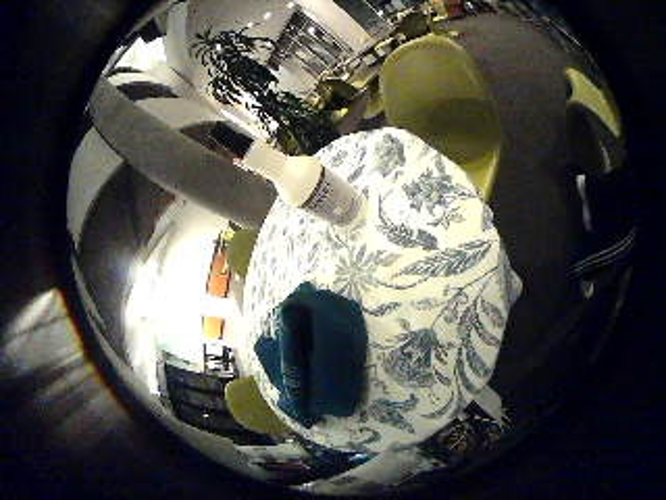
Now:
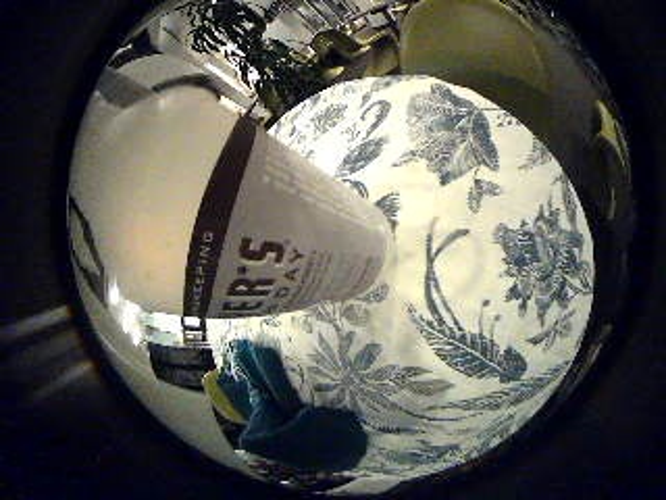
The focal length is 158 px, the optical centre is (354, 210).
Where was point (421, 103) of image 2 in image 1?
[379, 146]
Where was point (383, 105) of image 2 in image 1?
[364, 149]
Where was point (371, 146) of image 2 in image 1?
[359, 169]
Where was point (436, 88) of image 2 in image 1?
[385, 136]
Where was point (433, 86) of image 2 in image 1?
[385, 135]
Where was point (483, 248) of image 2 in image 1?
[399, 193]
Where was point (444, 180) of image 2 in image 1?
[384, 175]
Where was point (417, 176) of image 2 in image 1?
[375, 177]
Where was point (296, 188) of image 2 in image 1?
[333, 175]
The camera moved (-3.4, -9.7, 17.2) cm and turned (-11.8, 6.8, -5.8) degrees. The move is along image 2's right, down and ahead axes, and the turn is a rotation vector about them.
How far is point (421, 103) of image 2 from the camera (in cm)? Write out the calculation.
In image 1: (379, 146)
Lens distortion: too large to triangulate
Depth ≈ 13.9 cm
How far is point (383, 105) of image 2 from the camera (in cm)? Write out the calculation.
In image 1: (364, 149)
Lens distortion: too large to triangulate
Depth ≈ 16.8 cm
